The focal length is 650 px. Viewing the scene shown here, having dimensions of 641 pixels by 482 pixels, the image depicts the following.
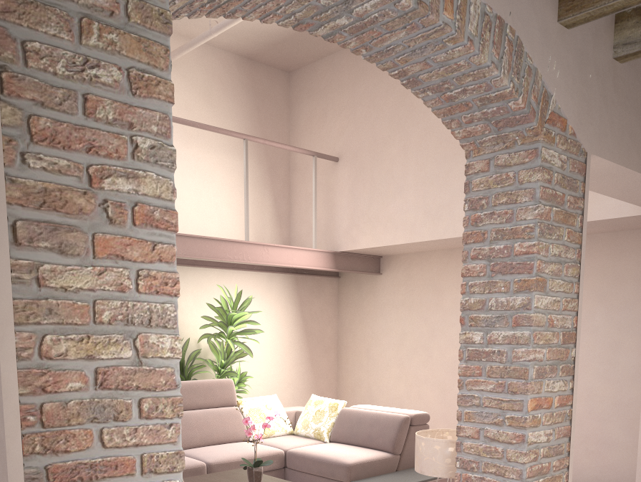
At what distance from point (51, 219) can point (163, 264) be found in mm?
287

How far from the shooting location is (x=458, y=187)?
6.17m

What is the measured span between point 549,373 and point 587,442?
3156 mm

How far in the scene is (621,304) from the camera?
5583 millimetres

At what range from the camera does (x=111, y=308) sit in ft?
5.21

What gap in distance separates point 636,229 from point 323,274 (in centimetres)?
359

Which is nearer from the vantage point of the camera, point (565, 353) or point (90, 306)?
point (90, 306)

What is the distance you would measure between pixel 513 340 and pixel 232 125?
5151 millimetres

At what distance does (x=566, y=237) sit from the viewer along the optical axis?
312cm

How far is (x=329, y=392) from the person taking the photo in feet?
26.0

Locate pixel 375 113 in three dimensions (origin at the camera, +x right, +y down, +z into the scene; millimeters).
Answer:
(551, -1207, 7040)

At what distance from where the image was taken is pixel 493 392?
3.00 meters

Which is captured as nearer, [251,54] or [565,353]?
[565,353]

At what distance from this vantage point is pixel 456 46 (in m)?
2.70

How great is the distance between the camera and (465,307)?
317 centimetres

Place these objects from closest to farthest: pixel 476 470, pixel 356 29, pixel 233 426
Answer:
pixel 356 29 → pixel 476 470 → pixel 233 426

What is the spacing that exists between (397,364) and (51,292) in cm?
615

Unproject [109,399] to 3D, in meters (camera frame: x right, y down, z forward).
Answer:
(-0.52, 0.38, 1.55)

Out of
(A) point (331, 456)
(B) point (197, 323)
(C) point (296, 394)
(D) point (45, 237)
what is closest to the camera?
(D) point (45, 237)

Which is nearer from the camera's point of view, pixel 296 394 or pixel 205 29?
pixel 205 29

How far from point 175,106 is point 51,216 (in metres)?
5.71

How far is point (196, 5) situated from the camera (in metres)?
2.18

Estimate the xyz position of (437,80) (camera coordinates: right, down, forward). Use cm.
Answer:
(48, -63, 294)
